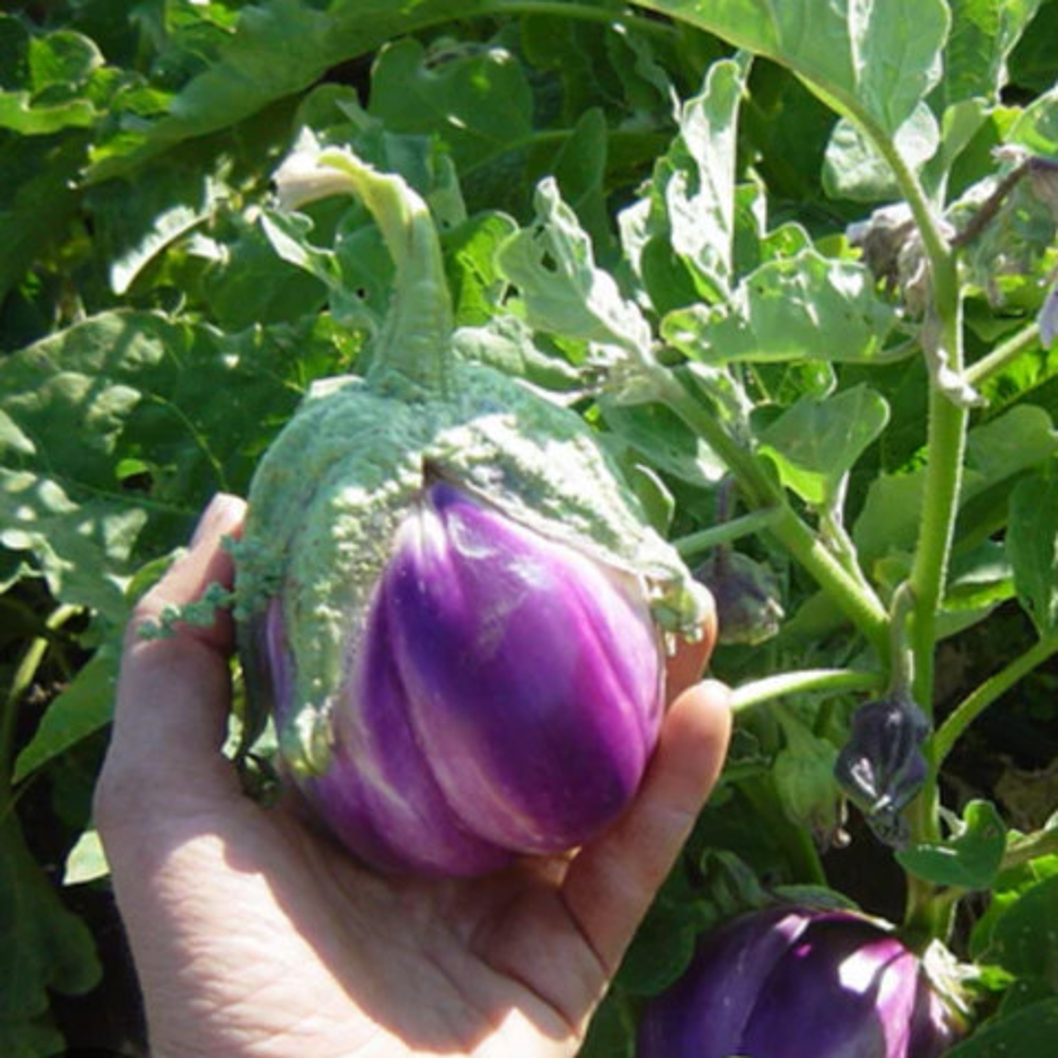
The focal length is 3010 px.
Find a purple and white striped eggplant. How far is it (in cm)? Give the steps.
Pixel: (448, 596)
Opposite edges: (355, 159), (501, 860)
Size in pixels = √((501 - 355)² + (860 - 159)²) = 716 px
True size ≈ 14.2 cm
Depth = focal length × true size / size in pixels = 3010 × 14.2 / 716 = 59.7 cm
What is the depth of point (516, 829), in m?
0.607
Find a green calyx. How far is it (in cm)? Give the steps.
Pixel: (408, 450)
Opposite edges: (281, 737), (497, 371)
Size in pixels = √((497 - 281)² + (737 - 371)²) = 425 px
True size ≈ 8.5 cm
Depth = focal length × true size / size in pixels = 3010 × 8.5 / 425 = 60.2 cm
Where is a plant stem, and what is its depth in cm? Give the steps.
Pixel: (781, 516)
Opposite edges: (660, 371), (887, 662)
Size in pixels = √((887 - 660)² + (662 - 371)²) = 369 px
True size ≈ 8.1 cm
Depth = focal length × true size / size in pixels = 3010 × 8.1 / 369 = 66.1 cm
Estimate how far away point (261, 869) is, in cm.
62.8
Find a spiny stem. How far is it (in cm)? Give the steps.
Pixel: (413, 285)
Opposite edges: (349, 150), (430, 393)
Size in pixels = √((430 - 349)² + (393 - 150)²) = 256 px
True size ≈ 5.2 cm
Depth = focal length × true size / size in pixels = 3010 × 5.2 / 256 = 61.1 cm
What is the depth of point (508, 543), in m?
0.594
